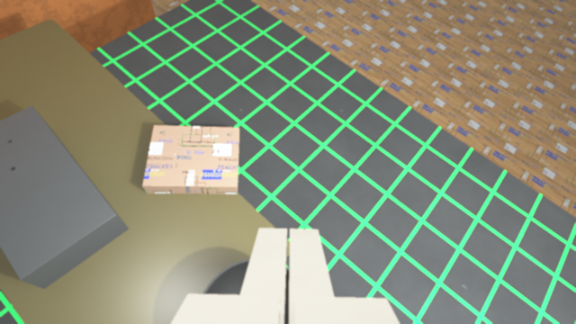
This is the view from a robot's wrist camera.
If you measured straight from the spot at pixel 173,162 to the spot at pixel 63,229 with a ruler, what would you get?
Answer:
14.2 cm.
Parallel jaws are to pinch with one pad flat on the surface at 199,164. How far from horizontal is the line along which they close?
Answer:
90°.
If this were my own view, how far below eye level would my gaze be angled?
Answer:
59°.
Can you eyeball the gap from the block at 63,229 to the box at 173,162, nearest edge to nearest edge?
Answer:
4.2 cm.
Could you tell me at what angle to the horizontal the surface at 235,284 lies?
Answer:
54°.
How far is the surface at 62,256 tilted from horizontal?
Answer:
89°.
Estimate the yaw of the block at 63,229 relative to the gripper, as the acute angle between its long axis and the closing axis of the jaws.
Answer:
45°.
